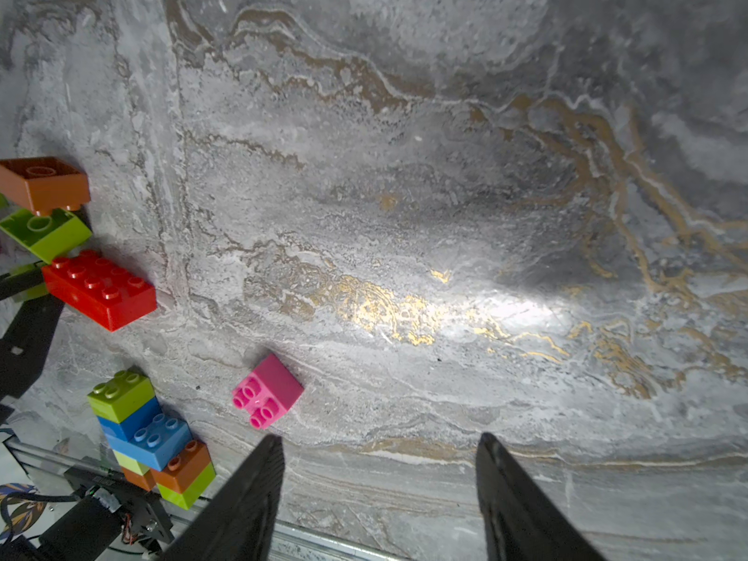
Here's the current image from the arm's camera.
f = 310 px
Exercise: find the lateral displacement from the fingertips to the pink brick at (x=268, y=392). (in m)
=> 0.07m to the left, more or less.
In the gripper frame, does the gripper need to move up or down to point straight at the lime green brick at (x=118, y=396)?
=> You'd move down.
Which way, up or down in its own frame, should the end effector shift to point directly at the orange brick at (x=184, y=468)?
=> Go down.
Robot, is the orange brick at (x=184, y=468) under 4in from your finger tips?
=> nope
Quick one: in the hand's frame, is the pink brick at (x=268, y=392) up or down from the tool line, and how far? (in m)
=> Move the gripper 0.06m down.
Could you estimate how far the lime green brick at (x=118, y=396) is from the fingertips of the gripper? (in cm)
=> It measures 27cm.
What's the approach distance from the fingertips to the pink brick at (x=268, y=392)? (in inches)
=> Roughly 3in.
